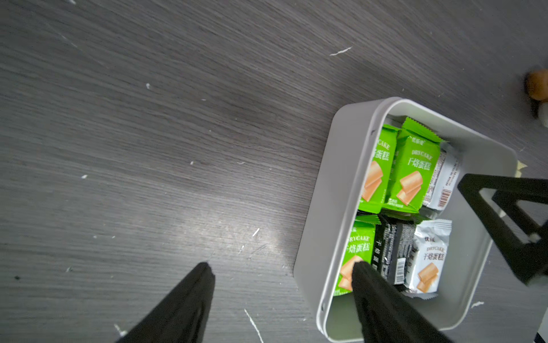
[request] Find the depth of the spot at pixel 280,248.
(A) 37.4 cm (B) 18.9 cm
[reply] (B) 18.9 cm
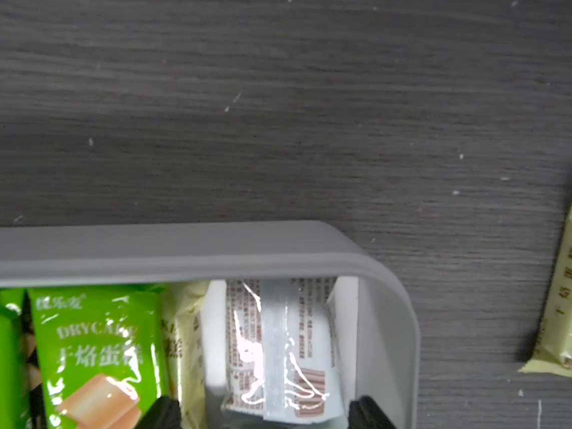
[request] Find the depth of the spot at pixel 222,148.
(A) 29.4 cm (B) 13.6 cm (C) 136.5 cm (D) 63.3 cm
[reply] (B) 13.6 cm
